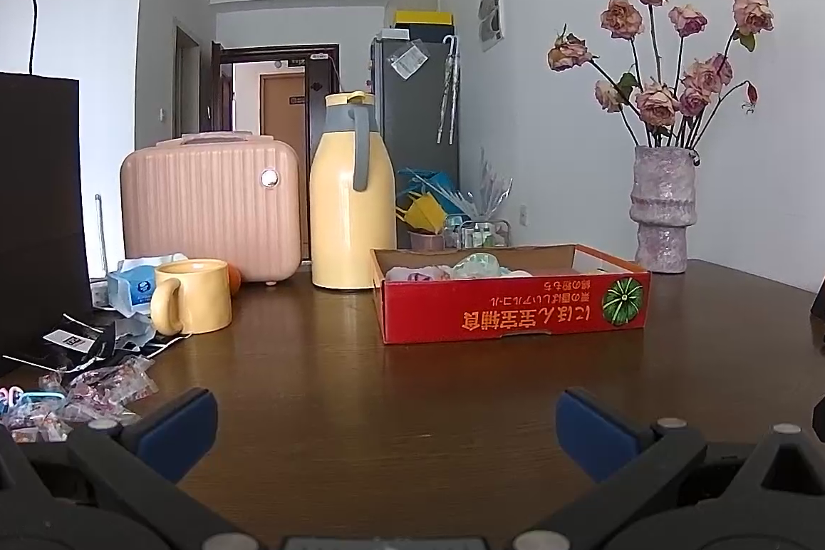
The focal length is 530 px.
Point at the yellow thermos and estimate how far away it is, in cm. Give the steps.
Location: (353, 205)
Edge pixels: (310, 192), (395, 190)
Apparent span = sqrt((395 - 310)**2 + (192 - 190)**2) = 85 px
Real span ~ 13.3 cm
Distance from the camera = focal length * real span / apparent span = 530 * 13.3 / 85 = 82.9 cm
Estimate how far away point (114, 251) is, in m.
2.829
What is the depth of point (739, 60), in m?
0.878
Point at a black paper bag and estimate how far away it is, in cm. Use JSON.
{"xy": [4, 226], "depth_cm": 45.7}
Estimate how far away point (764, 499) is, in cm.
5.7
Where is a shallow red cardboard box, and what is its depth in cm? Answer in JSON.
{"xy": [510, 308], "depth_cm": 57.8}
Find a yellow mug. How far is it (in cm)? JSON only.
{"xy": [193, 298], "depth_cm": 60.2}
